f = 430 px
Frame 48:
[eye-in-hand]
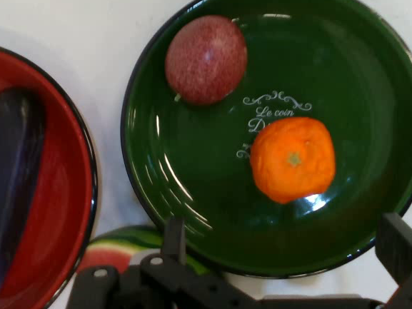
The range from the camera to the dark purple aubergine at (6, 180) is 32.3 cm.
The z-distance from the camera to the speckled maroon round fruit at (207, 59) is 29.6 cm.
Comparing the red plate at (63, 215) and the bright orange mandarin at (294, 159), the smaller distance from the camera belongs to the bright orange mandarin.
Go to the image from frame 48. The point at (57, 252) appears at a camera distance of 34.5 cm.
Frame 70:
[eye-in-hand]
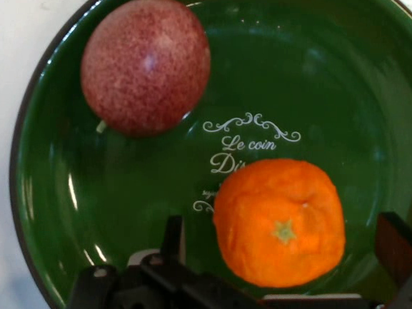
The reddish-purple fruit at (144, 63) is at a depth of 17.8 cm.
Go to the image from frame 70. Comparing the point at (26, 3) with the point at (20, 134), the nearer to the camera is the point at (20, 134).
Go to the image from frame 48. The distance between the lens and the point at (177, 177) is 34.8 cm.
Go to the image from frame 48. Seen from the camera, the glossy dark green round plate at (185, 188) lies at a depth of 34.7 cm.
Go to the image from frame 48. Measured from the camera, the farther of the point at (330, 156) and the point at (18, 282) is the point at (18, 282).
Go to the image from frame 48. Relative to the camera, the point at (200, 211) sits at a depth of 34.3 cm.
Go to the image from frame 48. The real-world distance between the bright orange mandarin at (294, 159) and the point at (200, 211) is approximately 9.1 cm.
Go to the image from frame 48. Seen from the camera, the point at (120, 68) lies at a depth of 36.7 cm.
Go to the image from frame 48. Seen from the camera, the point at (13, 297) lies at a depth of 34.4 cm.
